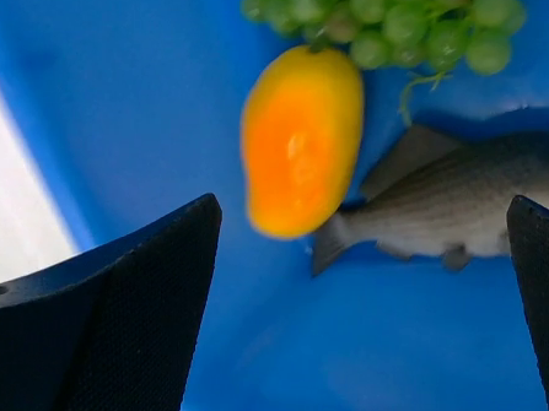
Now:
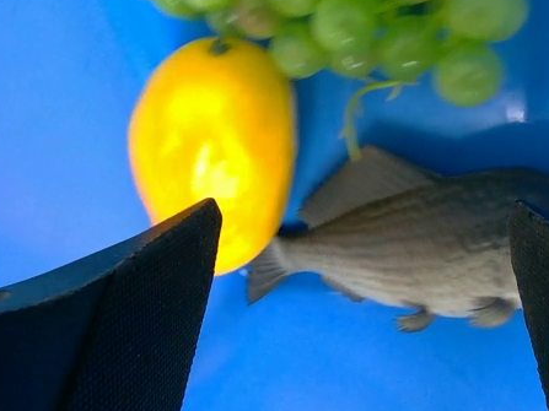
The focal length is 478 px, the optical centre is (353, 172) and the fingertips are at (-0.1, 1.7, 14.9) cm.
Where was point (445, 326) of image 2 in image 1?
[478, 269]
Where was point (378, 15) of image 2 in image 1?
[427, 22]
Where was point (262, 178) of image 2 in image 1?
[334, 158]
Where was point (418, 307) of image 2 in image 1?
[458, 245]
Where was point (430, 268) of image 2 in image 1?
[467, 207]
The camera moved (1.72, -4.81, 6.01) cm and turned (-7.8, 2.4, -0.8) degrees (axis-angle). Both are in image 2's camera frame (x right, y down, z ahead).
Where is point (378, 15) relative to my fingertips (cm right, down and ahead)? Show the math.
In image 1: (427, 22)
Lens distortion: small
With the camera's turn undone = (427, 22) rotated by (7.8, -2.4, 0.8) degrees = (413, -51)
Shift in y = -51 - 15 = -66 px
Pixels from centre = -51 - 172 = -223 px
Depth = (focal length * move down - pixels from centre * move ahead) / shift = (478 * (-4.81) - (-223) * 6.01) / (-66) = (-2299.18 - (-1340.23)) / (-66) = -958.95 / (-66) = 14.5 cm
Right of the camera = (x - centre x) * depth / focal length = (378 - 353) * 14.5 / 478 = 0.8 cm
Down from the camera = (y - centre y) * depth / focal length = (15 - 172) * 14.5 / 478 = -4.8 cm
Offset = (right, down, depth) - fingertips = (0.8, -4.8, 14.5) - (-0.1, 1.7, 14.9) = (0.9, -6.5, -0.4) cm
If I closed now, would that point be between the fingertips? no
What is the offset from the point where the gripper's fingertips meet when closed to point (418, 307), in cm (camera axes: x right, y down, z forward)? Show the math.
In image 1: (458, 245)
Lens distortion: small
With the camera's turn undone = (458, 245) rotated by (7.8, -2.4, 0.8) degrees = (436, 180)
Shift in y = 180 - 307 = -127 px
Pixels from centre = 180 - 172 = 8 px
Depth = (focal length * move down - pixels from centre * move ahead) / shift = (478 * (-4.81) - 8 * 6.01) / (-127) = (-2299.18 - 48.08) / (-127) = -2347.26 / (-127) = 18.5 cm
Right of the camera = (x - centre x) * depth / focal length = (418 - 353) * 18.5 / 478 = 2.5 cm
Down from the camera = (y - centre y) * depth / focal length = (307 - 172) * 18.5 / 478 = 5.2 cm
Offset = (right, down, depth) - fingertips = (2.5, 5.2, 18.5) - (-0.1, 1.7, 14.9) = (2.6, 3.5, 3.6) cm
If I closed now, would that point be between the fingertips? no
